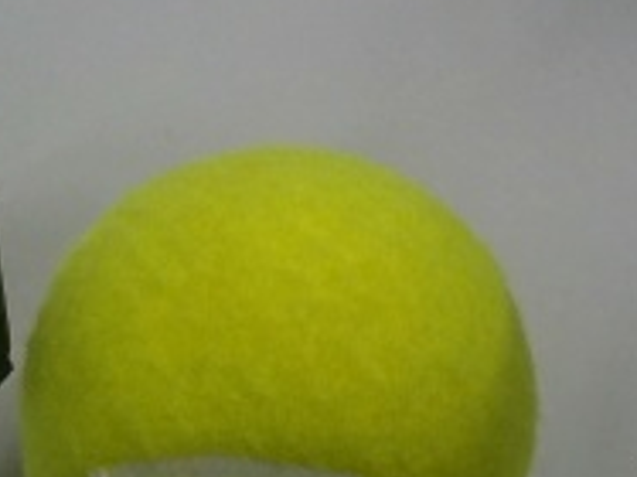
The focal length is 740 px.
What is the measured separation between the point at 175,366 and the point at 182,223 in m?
0.016

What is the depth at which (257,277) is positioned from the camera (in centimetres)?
7.4

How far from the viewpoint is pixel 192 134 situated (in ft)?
0.502

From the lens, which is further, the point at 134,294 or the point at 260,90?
the point at 260,90

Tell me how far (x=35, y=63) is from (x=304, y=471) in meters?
0.112

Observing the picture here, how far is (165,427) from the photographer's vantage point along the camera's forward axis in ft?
0.233

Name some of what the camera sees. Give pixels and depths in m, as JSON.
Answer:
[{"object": "ball", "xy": [281, 386], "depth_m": 0.070}]

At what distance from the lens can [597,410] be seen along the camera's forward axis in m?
0.157

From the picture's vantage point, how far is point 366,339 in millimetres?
73

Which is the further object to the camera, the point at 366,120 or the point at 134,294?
the point at 366,120

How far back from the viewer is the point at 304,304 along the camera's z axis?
0.239ft

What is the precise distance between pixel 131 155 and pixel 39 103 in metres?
0.021

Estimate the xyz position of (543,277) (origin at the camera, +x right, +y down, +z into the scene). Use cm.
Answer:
(5.0, 0.9, 16.6)

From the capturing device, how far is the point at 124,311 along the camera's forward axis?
76 millimetres

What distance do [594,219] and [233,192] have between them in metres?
0.123

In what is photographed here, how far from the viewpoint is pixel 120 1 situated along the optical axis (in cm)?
16.1

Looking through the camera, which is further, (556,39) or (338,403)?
(556,39)

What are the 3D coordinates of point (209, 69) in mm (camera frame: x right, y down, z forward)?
(-24, -37, 161)
